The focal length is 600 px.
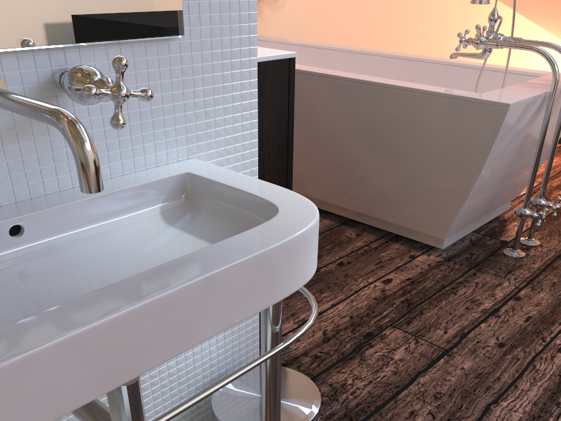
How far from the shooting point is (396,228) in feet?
8.27

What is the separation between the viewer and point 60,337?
0.51 m

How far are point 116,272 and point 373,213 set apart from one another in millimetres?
1863

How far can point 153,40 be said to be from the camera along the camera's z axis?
0.89 metres

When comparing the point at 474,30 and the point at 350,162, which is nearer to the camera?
the point at 350,162

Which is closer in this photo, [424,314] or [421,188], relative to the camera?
[424,314]

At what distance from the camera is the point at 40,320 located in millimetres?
537

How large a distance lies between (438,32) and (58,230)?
13.6 feet

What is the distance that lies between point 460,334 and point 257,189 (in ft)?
4.10

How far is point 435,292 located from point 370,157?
2.02 feet

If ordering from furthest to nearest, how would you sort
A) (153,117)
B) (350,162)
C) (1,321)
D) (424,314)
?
(350,162)
(424,314)
(153,117)
(1,321)

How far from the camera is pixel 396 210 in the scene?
95.5 inches

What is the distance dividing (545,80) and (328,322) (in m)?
1.33

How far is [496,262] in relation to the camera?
7.70ft

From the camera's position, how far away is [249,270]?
67 cm

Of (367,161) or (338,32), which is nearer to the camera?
(367,161)

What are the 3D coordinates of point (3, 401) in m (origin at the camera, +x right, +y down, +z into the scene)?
(-0.23, 0.16, 0.49)

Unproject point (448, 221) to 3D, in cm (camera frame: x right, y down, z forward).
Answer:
(64, 4, 227)

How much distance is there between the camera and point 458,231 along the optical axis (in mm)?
2452

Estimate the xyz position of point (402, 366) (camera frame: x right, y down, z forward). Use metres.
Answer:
(0.36, 0.46, 1.72)

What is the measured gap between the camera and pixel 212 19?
0.96m

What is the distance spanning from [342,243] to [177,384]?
142 cm

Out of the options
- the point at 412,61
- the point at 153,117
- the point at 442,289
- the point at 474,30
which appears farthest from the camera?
the point at 474,30
